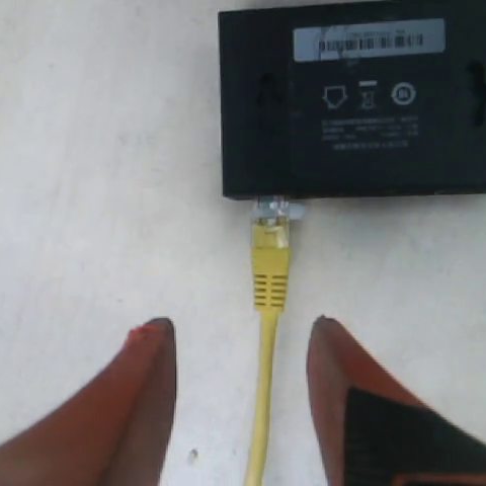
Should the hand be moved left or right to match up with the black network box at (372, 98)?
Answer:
Right
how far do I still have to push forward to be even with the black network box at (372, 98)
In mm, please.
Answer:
36 mm
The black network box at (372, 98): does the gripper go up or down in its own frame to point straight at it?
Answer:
Up
